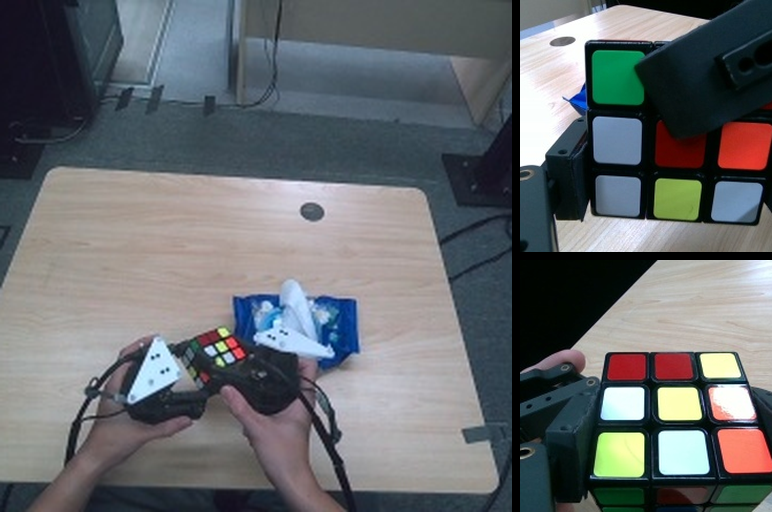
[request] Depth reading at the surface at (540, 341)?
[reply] 94.5 cm
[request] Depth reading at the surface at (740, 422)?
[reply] 8.3 cm
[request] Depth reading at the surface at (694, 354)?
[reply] 11.1 cm
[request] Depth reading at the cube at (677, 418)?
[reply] 8.5 cm
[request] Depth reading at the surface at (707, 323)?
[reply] 33.2 cm
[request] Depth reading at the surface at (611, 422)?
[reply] 8.5 cm
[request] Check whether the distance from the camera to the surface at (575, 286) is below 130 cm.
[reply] yes
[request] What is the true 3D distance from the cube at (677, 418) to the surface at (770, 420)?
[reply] 3.0 cm
